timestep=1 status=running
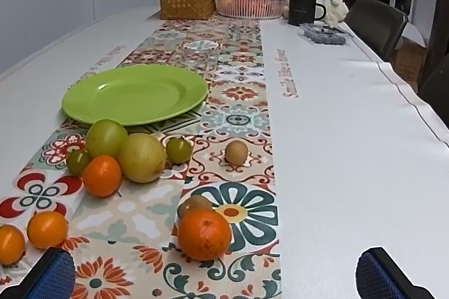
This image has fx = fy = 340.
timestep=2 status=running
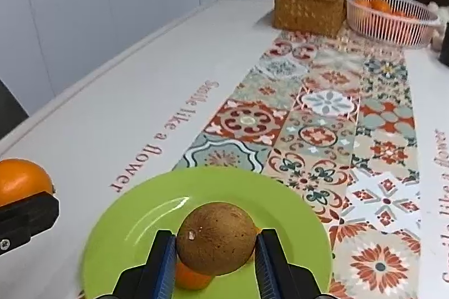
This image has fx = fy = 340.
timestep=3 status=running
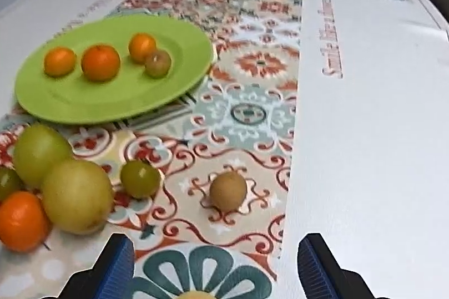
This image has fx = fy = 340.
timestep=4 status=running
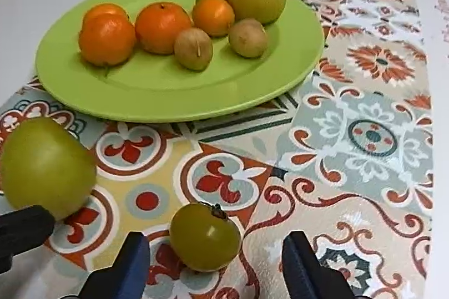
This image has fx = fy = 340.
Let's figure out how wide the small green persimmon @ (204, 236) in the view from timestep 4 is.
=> 1 inch.
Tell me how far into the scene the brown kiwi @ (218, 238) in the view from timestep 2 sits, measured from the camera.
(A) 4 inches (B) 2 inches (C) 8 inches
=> (A) 4 inches
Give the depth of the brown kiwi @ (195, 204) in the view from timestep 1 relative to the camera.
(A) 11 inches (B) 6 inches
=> (A) 11 inches
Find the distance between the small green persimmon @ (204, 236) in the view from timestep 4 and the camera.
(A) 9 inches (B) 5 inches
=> (B) 5 inches
